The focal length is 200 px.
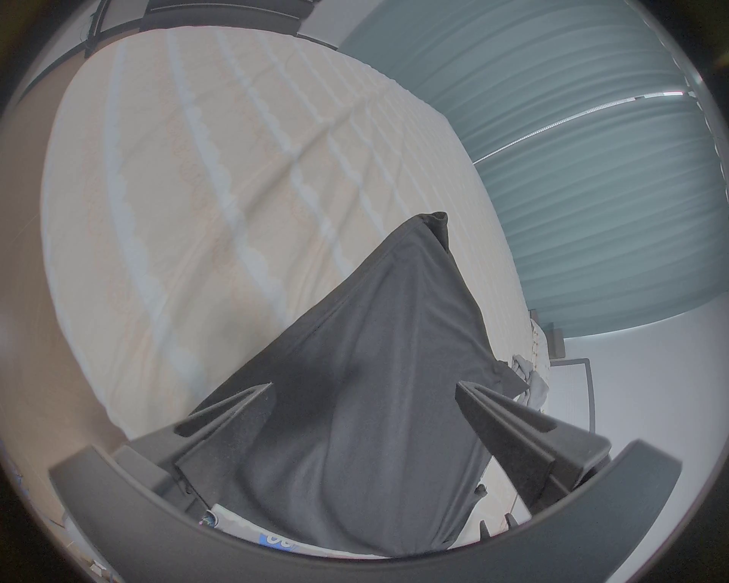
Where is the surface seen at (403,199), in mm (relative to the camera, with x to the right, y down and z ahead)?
(61, -141, 280)

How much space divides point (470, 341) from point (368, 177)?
315 mm

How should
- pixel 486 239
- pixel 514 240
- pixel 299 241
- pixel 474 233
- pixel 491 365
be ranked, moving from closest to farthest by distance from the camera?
pixel 299 241 < pixel 491 365 < pixel 474 233 < pixel 486 239 < pixel 514 240

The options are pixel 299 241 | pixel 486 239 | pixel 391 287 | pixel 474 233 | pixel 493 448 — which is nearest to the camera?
pixel 493 448

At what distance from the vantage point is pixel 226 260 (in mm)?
116

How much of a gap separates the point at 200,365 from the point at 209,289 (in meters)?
0.05

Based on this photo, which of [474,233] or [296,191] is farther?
[474,233]

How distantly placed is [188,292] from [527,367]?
34.48 inches

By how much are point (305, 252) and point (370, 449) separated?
187mm

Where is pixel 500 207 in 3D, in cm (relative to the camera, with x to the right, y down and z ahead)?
(99.5, -60.7, 118.5)

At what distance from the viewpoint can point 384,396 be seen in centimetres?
17.7

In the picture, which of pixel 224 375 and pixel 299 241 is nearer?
pixel 224 375

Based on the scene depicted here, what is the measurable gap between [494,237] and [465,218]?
0.38 metres

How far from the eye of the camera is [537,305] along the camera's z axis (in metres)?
1.36

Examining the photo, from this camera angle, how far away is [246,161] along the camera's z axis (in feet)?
0.43

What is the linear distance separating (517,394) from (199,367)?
691 millimetres

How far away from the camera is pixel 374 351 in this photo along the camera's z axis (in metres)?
0.18

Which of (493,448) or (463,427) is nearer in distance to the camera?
(493,448)

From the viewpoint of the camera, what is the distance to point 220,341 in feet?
0.35

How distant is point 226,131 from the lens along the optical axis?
0.12m

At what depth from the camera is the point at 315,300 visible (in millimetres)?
156

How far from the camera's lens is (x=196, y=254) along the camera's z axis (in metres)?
0.10

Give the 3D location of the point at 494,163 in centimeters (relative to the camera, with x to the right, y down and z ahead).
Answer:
(90.5, -88.7, 105.1)
